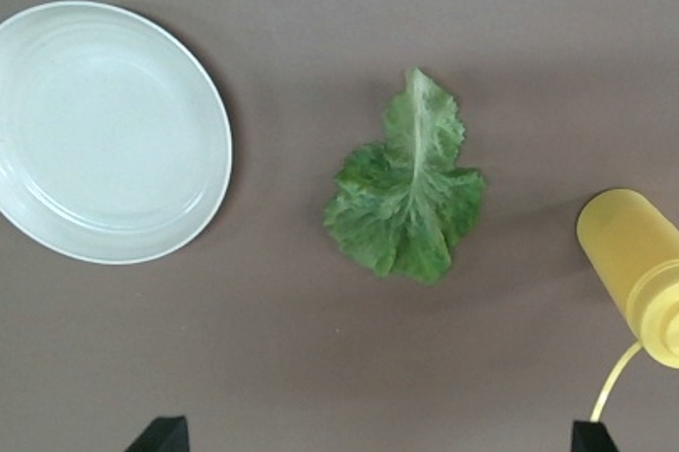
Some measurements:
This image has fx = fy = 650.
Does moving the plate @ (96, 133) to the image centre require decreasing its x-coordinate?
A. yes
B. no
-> B. no
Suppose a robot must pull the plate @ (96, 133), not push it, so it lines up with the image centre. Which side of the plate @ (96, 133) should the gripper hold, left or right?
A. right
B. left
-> A. right
